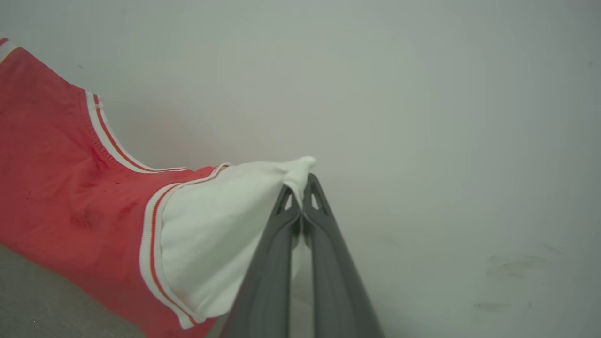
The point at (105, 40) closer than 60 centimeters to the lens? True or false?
True

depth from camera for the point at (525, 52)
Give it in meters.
0.258

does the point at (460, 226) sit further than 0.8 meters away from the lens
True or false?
False

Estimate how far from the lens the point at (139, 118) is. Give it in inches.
16.0

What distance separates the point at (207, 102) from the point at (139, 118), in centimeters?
14.6

